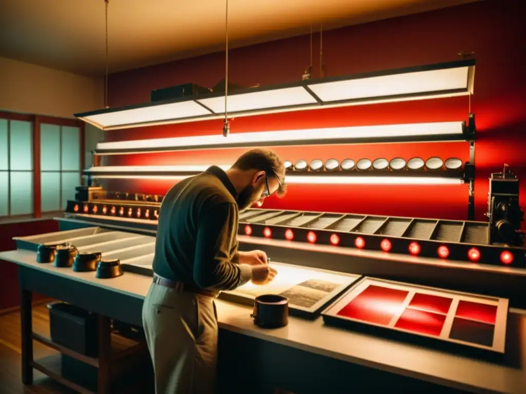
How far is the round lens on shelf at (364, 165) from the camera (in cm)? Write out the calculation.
Edge pixels: (356, 164), (371, 164)
True size ~ 10.9 cm
Apparent size = 371 - 356 = 15 px
Focal length ~ 390 px
Depth = focal length * true size / apparent size = 390 * 10.9 / 15 = 283.4 cm
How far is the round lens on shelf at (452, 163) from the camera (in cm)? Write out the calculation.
Edge pixels: (444, 163), (462, 163)
True size ~ 11.3 cm
Apparent size = 462 - 444 = 18 px
Depth = focal length * true size / apparent size = 390 * 11.3 / 18 = 244.8 cm
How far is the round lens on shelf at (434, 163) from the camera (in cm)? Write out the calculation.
Edge pixels: (425, 163), (443, 163)
True size ~ 11.8 cm
Apparent size = 443 - 425 = 18 px
Depth = focal length * true size / apparent size = 390 * 11.8 / 18 = 255.7 cm
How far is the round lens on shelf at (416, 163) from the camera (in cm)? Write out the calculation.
Edge pixels: (406, 163), (424, 163)
True size ~ 11.8 cm
Apparent size = 424 - 406 = 18 px
Depth = focal length * true size / apparent size = 390 * 11.8 / 18 = 255.7 cm
